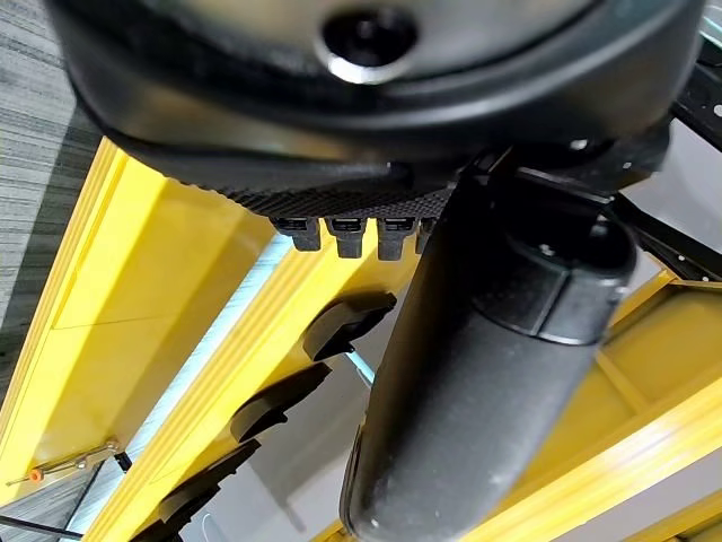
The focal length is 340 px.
The spot at pixel (317, 190) lies at roughly 72mm from the camera.
The spot at pixel (678, 54) lies at roughly 45mm from the camera.
The spot at pixel (29, 96) lies at roughly 615mm from the camera.
